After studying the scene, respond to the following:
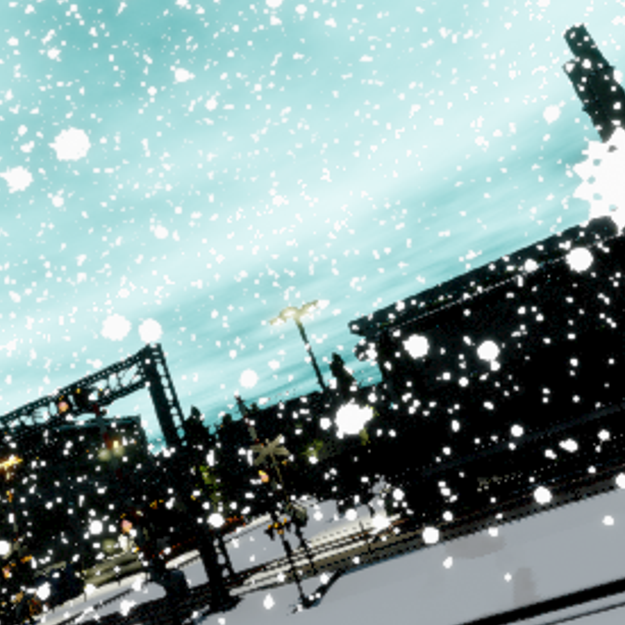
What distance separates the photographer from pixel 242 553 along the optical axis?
1842 inches

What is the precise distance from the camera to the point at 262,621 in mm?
19408

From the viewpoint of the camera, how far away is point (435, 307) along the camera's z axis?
46.5 metres

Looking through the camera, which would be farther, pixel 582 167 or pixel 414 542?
pixel 414 542

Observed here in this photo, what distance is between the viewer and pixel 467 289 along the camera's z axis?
46.1 metres

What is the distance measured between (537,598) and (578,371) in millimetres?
15620

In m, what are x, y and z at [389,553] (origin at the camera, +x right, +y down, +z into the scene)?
(2.14, 7.24, 23.21)

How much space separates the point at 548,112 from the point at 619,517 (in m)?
11.6

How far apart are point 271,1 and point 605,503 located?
18.9 m

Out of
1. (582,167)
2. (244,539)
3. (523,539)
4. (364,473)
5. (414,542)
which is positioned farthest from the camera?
(244,539)

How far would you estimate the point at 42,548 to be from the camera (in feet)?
197

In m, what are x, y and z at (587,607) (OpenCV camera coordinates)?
(4.10, 4.49, 12.22)

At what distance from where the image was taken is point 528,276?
4356cm

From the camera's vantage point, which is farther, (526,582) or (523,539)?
(523,539)

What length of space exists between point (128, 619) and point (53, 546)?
34.0 m

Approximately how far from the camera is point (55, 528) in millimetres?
62582

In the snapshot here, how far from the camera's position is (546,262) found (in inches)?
1710

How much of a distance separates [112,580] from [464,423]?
148 ft

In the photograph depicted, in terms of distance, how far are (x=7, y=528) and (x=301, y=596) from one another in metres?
45.1

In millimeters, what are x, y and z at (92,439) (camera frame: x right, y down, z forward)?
(-22700, 12742, 72405)

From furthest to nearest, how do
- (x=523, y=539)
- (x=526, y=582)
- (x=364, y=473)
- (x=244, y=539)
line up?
(x=244, y=539), (x=364, y=473), (x=523, y=539), (x=526, y=582)

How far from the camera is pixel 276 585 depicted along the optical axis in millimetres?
24930
